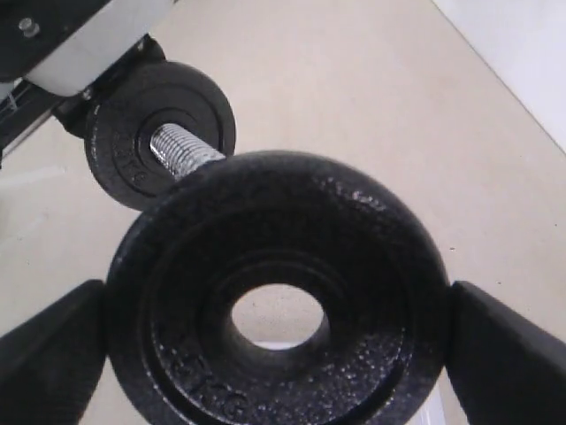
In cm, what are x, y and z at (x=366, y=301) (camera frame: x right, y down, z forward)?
(2.1, 2.7, 11.1)

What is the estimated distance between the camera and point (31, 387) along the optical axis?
81 mm

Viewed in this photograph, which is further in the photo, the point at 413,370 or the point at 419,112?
the point at 419,112

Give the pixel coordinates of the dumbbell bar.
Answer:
[180, 150]

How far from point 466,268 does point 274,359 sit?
1.211ft

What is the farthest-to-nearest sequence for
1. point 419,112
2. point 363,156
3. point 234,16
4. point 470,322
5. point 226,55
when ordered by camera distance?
point 234,16, point 226,55, point 419,112, point 363,156, point 470,322

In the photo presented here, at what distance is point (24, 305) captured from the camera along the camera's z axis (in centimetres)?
45.6

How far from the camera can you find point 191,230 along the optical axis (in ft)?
0.343

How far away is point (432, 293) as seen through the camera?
0.109 m

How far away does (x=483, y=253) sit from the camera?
44.7 cm

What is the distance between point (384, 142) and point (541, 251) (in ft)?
0.708

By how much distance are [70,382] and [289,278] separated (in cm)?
5.4

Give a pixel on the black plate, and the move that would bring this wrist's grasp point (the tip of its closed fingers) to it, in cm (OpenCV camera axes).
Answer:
(354,265), offset (1.9, -1.4, -1.2)

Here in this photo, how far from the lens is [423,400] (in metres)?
0.116

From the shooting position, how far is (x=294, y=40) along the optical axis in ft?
2.420

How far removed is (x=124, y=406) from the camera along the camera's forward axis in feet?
1.259

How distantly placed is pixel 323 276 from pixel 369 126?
1.640 ft

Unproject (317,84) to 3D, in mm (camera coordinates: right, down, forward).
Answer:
(53, -165, 655)

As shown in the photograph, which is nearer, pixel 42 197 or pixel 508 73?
pixel 42 197
